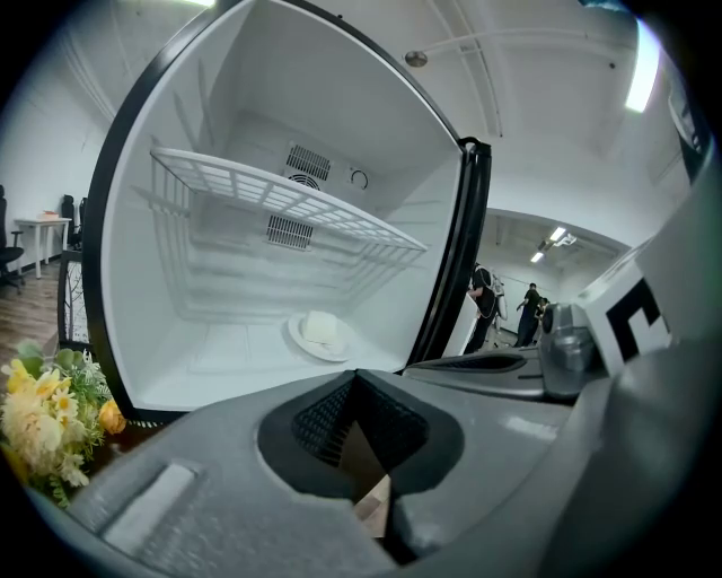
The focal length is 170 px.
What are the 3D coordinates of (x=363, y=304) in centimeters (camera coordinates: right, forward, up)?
(1.1, 39.2, -4.0)

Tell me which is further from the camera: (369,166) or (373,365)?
(369,166)

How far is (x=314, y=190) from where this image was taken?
0.147 metres

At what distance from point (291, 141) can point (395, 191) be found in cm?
23.9

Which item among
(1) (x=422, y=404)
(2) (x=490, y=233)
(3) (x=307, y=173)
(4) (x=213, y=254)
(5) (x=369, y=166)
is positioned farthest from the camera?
(2) (x=490, y=233)

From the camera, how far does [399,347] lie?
306mm

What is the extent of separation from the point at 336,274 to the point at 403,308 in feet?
0.591

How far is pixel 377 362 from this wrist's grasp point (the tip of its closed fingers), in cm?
18.7

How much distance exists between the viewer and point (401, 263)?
12.70 inches

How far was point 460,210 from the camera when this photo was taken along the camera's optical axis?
25.4cm

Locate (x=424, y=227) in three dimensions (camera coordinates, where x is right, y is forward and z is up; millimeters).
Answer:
(119, 289, 109)

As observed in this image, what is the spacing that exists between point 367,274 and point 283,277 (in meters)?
0.184

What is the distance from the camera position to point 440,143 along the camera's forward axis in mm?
232

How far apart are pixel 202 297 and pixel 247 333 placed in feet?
0.377

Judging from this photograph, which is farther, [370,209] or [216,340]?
[370,209]

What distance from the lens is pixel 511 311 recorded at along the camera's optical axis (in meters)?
3.086

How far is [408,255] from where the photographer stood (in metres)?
0.310

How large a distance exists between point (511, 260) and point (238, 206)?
15.636ft

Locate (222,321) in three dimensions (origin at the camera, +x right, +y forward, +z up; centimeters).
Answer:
(-23.8, 24.8, -6.0)

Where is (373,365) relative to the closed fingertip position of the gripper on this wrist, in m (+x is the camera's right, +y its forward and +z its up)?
(0.017, 0.160, -0.077)

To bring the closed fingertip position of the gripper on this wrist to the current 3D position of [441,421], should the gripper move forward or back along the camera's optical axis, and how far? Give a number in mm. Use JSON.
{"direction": "back", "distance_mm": 58}

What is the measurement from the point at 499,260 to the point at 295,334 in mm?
4707

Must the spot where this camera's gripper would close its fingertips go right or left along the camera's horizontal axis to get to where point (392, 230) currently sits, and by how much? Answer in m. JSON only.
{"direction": "right", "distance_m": 0.036}

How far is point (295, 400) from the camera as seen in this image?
67 millimetres

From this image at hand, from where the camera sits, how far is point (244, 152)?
0.723 ft

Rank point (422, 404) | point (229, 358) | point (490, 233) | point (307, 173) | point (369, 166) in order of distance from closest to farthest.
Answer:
point (422, 404) < point (229, 358) < point (307, 173) < point (369, 166) < point (490, 233)
